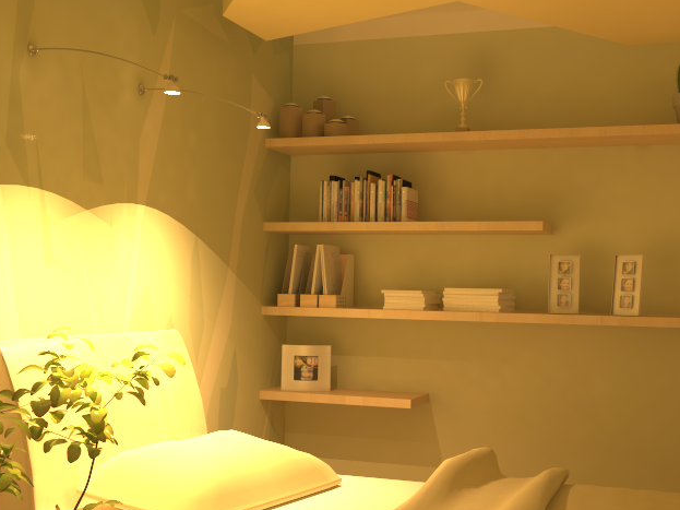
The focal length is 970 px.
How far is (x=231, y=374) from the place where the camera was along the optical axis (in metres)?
4.34

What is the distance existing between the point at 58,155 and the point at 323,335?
1.97 meters

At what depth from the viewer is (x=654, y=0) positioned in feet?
11.7

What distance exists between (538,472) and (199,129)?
7.10 feet

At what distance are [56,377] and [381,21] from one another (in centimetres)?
281

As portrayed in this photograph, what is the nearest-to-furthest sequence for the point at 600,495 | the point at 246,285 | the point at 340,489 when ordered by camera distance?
the point at 600,495
the point at 340,489
the point at 246,285

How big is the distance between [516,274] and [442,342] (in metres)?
0.48

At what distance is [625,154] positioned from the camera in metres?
4.33

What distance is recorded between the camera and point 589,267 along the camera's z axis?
172 inches

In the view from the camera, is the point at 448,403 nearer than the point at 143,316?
No

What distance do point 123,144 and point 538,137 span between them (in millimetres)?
1765

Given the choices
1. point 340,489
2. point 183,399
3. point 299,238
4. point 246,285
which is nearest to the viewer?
point 340,489

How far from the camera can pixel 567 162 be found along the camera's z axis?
14.5 feet

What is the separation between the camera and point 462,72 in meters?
4.62

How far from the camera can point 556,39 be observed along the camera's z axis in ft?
14.6

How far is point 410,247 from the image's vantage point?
15.3ft

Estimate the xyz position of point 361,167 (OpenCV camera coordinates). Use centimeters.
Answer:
(11, -43, 478)

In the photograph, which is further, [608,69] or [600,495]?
[608,69]

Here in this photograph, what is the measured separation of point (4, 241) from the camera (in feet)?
9.70

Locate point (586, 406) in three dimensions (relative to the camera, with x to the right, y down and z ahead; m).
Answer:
(1.12, 0.69, 4.35)

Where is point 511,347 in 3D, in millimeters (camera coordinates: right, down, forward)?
(798, 432, 4479)

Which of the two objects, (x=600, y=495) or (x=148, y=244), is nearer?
(x=600, y=495)

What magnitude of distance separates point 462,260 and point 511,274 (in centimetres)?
24
